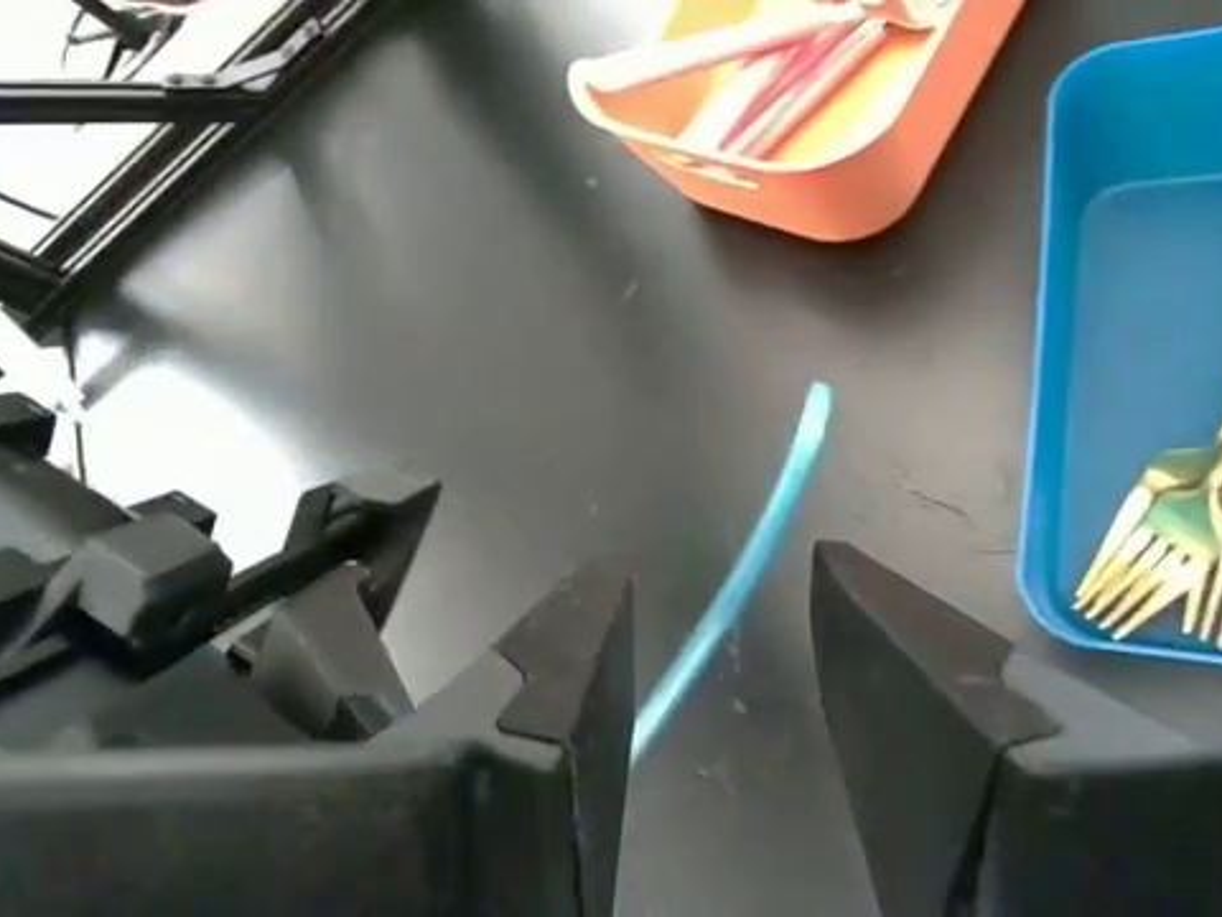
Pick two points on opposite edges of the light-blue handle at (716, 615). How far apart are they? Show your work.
Physical size ≈ 16.6 cm
Opposite edges: (640, 760), (831, 398)
Size in pixels = sqrt((831 - 640)^2 + (760 - 398)^2) = 409 px
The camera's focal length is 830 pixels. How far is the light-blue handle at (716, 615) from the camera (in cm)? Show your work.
Depth = focal length * physical size / size in pixels = 830 * 16.6 / 409 = 33.7 cm
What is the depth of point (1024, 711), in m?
0.064
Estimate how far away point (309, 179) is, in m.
0.557
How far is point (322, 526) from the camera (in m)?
0.190
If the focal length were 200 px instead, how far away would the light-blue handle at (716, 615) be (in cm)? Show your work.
Depth = focal length * physical size / size in pixels = 200 * 16.6 / 409 = 8.1 cm
